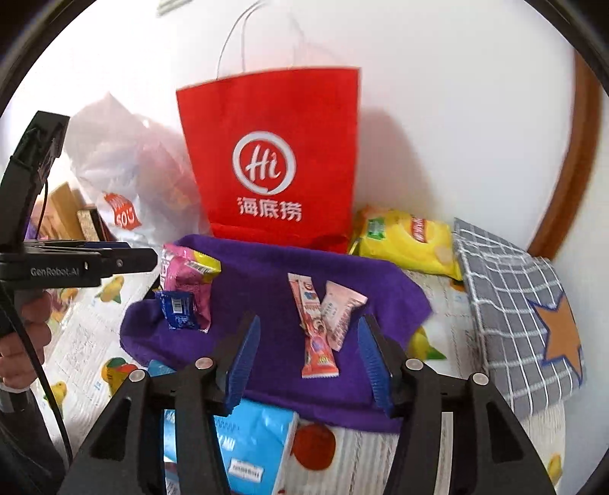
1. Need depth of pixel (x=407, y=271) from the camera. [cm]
34.0 cm
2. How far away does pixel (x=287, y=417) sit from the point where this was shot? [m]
0.155 m
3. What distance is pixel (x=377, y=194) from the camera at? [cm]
39.4 cm
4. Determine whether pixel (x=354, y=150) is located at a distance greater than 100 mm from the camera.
yes
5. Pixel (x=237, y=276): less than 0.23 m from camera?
no
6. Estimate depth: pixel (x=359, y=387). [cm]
21.4 cm
